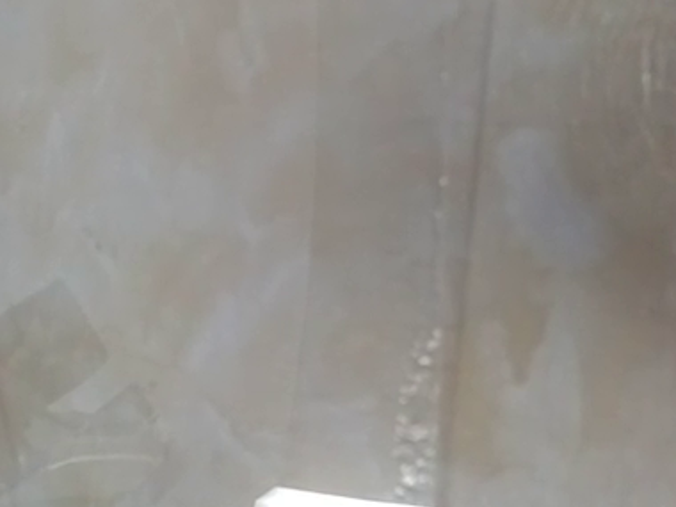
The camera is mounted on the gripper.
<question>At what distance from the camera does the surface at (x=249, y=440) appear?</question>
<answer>0.194 metres</answer>
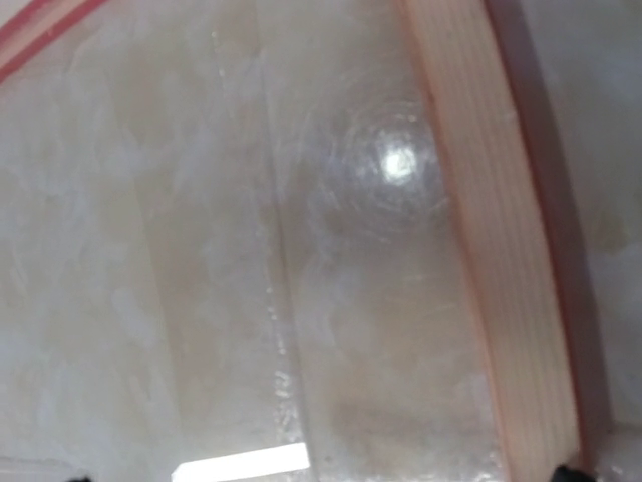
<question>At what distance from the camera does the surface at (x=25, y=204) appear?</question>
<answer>0.204 metres</answer>
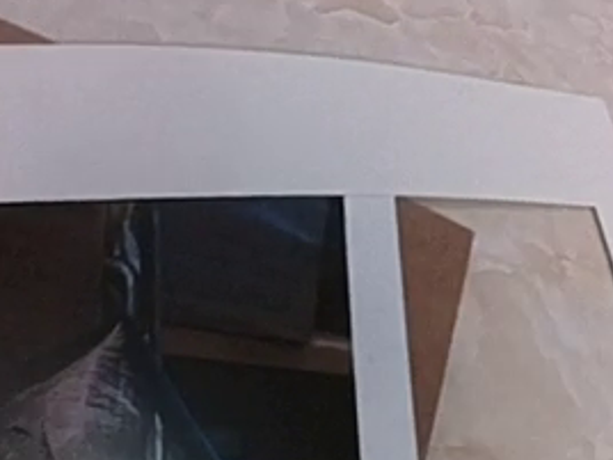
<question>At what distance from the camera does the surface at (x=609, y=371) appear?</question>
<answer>0.246 metres</answer>
